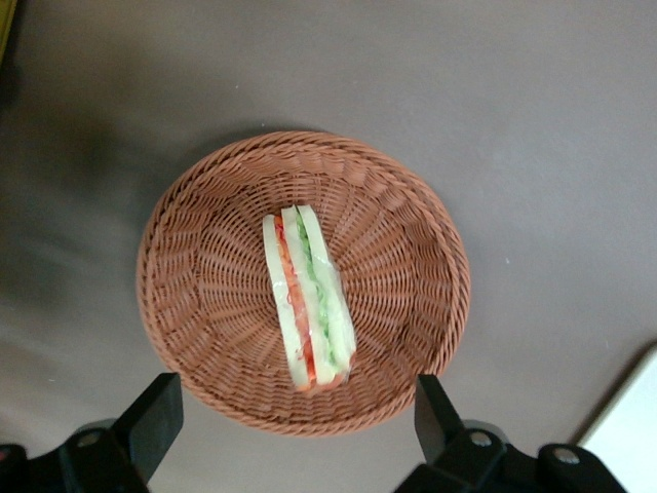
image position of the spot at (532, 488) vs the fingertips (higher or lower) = lower
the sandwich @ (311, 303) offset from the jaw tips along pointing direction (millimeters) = 150
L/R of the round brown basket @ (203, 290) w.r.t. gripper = left
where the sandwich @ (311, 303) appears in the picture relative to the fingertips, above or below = above
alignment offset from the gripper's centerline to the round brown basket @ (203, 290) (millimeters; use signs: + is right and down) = [-114, 25]
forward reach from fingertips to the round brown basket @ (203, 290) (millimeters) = 233
